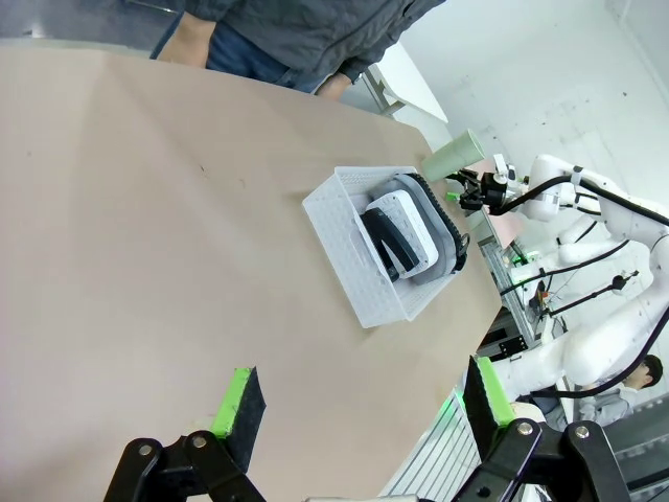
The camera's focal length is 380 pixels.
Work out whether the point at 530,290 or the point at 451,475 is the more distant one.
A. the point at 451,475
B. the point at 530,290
B.
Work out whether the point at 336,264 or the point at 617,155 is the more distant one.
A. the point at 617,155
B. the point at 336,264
A.
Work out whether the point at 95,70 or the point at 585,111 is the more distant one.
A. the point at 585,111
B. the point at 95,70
A.
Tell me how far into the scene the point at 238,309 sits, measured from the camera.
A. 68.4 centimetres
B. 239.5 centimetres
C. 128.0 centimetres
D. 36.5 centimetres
D.
